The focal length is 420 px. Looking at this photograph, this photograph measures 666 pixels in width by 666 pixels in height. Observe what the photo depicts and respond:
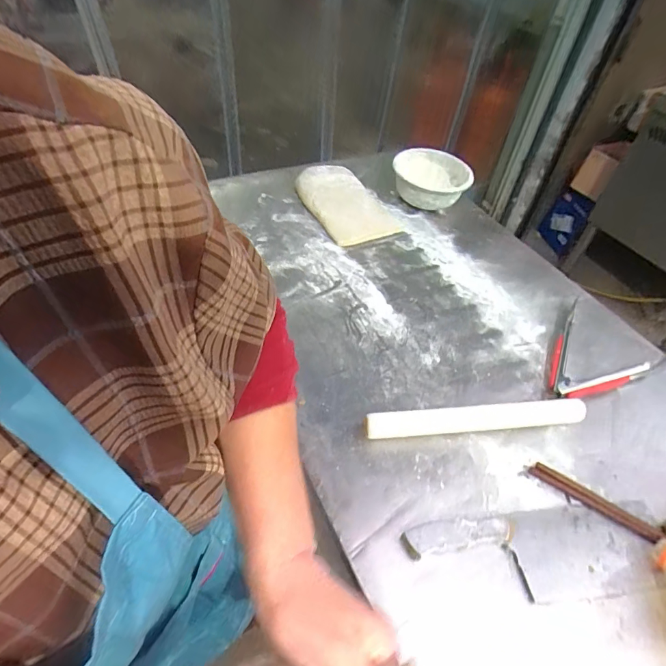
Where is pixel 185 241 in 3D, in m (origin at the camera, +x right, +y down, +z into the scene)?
(-0.067, -0.042, 0.190)

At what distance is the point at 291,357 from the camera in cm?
37.1

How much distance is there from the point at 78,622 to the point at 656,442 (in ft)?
2.139

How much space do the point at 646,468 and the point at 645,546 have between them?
0.108m

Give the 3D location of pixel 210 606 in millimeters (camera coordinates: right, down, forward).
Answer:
(-142, 317, 484)

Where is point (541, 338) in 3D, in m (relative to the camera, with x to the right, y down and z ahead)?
(0.332, 0.009, 0.661)

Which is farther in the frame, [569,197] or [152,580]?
[569,197]

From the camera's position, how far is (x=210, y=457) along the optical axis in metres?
0.265

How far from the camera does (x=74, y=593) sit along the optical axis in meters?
0.211

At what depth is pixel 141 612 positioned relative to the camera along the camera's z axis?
24.4 centimetres

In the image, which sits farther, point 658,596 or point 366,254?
point 366,254

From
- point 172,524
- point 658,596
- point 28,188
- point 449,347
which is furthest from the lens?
point 449,347

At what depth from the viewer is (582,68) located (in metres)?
1.849

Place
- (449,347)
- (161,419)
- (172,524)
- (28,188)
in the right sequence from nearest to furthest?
(28,188), (161,419), (172,524), (449,347)

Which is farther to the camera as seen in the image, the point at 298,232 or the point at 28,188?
the point at 298,232

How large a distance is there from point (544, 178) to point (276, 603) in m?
2.253

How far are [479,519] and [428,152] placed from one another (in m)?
0.754

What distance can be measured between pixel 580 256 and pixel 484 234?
1.434m

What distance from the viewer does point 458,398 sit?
1.885 ft

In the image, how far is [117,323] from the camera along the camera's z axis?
0.176 meters

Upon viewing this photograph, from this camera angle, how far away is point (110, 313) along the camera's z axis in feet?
0.565

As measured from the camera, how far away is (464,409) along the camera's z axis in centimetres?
53.7

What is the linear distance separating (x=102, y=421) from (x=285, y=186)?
773 millimetres
